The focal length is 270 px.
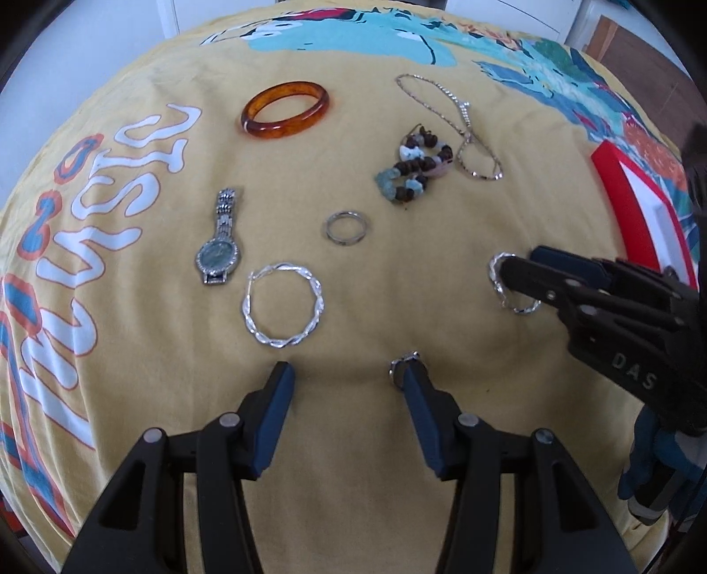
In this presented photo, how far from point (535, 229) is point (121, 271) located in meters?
0.258

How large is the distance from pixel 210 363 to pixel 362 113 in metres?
0.200

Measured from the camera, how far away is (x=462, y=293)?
0.413 feet

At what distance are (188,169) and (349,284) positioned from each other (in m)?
0.142

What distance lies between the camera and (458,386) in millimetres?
109

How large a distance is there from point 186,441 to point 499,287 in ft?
0.508

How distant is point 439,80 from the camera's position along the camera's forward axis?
215mm

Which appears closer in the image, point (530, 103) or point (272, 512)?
point (272, 512)

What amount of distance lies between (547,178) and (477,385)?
0.191 m

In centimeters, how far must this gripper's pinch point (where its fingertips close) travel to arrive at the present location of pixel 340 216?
7.8

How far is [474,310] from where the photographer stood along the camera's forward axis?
12.3 centimetres

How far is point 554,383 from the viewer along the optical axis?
110mm

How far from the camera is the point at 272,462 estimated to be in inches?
3.62

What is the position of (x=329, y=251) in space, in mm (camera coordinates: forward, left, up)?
(131, 10, 23)

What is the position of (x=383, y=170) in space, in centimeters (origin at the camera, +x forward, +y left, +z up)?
(15.4, -2.1, 7.9)

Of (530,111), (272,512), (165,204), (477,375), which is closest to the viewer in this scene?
(272,512)

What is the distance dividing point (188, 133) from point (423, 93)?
0.213 metres

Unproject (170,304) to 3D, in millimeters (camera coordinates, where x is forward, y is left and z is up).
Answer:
(113, 88, -3)

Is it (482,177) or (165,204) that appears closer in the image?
(165,204)

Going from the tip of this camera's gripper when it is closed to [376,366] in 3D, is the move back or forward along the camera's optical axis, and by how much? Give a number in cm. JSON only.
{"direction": "back", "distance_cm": 2.0}

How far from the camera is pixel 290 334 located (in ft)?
0.374

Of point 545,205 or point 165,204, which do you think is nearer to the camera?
point 165,204

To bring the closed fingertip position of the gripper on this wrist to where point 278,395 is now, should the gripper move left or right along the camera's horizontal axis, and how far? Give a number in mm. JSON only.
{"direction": "left", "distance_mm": 25}

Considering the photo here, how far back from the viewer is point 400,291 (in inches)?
4.89

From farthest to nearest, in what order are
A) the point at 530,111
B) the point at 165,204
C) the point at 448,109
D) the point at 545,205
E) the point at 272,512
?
the point at 530,111
the point at 448,109
the point at 545,205
the point at 165,204
the point at 272,512

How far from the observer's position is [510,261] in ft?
0.408

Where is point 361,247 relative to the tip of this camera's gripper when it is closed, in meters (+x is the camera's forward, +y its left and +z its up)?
(0.001, -0.006, 0.059)
